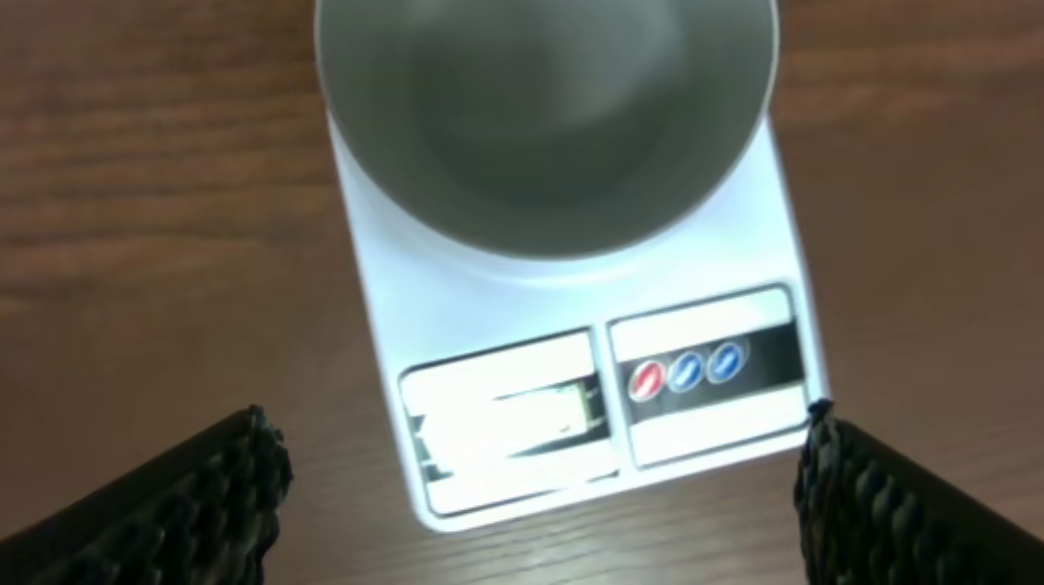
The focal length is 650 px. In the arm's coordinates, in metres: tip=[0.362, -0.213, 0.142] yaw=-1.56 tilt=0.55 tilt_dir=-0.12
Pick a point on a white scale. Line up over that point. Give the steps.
White scale: at (517, 340)
Where the gripper would land: (514, 359)
Gap right in the picture ~ 0.000 m
Gap up in the picture ~ 0.007 m
Picture right, in the arm's axes = (cos(yaw), sin(yaw)) = (cos(-1.56), sin(-1.56)) = (0.011, -1.000)
Picture up, in the arm's axes = (-sin(yaw), cos(yaw)) = (1.000, 0.011)
Move = gap right * picture right + gap up * picture up = 0.000 * (0.011, -1.000) + 0.007 * (1.000, 0.011) = (0.007, 0.000) m
New position = tip + move = (0.362, -0.213) + (0.007, 0.000) = (0.369, -0.213) m
Distance to move = sqrt(0.007**2 + 0.000**2) = 0.007 m
Lined up before moving (within 0.02 m)? 0.007 < 0.02, so yes
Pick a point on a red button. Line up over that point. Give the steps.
Red button: at (650, 373)
Where the gripper would land: (514, 359)
Gap right in the picture ~ 0.048 m
Gap up in the picture ~ -0.006 m
Picture right, in the arm's axes = (cos(yaw), sin(yaw)) = (cos(-1.56), sin(-1.56)) = (0.011, -1.000)
Picture up, in the arm's axes = (-sin(yaw), cos(yaw)) = (1.000, 0.011)
Move = gap right * picture right + gap up * picture up = 0.048 * (0.011, -1.000) + (-0.006) * (1.000, 0.011) = (-0.005, -0.048) m
New position = tip + move = (0.362, -0.213) + (-0.005, -0.048) = (0.357, -0.261) m
Distance to move = sqrt((-0.005)**2 + (-0.048)**2) = 0.048 m
Lined up before moving (within 0.02 m)? 0.048 >= 0.02, so no
